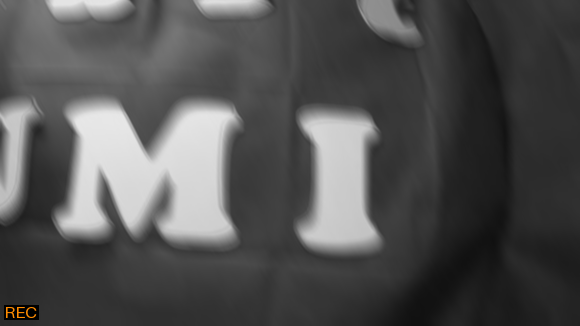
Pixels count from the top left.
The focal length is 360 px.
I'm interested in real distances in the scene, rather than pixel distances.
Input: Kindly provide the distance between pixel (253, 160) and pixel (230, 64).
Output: 23 centimeters
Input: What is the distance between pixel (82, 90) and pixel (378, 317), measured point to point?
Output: 78 centimeters
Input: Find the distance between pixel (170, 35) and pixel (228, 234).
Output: 49 centimeters
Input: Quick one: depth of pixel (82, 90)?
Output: 64 centimeters
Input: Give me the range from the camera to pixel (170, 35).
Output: 70 centimeters
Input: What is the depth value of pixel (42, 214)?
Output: 57 centimeters
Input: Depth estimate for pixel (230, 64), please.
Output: 68 centimeters
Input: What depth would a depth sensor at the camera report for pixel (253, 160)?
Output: 63 centimeters
